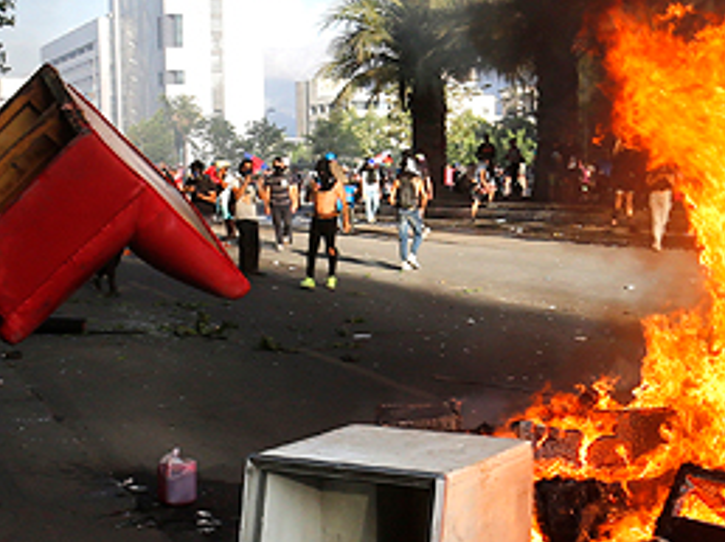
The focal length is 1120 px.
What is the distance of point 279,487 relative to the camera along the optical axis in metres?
4.36

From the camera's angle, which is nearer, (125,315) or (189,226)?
(189,226)

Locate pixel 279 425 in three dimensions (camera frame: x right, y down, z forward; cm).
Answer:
(-59, 107, 782)

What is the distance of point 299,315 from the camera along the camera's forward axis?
13227 millimetres

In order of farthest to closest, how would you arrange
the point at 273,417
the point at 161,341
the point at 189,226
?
the point at 161,341
the point at 273,417
the point at 189,226

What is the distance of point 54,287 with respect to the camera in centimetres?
432

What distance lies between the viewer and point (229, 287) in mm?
4660

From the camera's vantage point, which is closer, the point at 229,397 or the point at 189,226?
the point at 189,226

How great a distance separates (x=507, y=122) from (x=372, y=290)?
58.1 metres

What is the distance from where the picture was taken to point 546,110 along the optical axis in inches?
1221

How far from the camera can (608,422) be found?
19.6 feet

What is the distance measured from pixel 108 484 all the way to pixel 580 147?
27.0 metres

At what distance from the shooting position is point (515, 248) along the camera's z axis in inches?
886

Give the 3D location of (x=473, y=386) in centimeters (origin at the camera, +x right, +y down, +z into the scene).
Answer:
(86, 91, 913)

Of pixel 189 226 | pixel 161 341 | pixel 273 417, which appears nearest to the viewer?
pixel 189 226

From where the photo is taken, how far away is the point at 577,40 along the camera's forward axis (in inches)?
856

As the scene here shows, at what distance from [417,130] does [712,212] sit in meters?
30.8

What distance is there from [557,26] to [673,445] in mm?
19709

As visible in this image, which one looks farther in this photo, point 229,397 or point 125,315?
point 125,315

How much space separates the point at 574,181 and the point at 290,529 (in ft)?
89.7

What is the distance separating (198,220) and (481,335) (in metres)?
7.32

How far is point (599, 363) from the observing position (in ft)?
32.7

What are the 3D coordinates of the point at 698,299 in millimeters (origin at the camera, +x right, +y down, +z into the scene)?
(3859, 321, 13726)
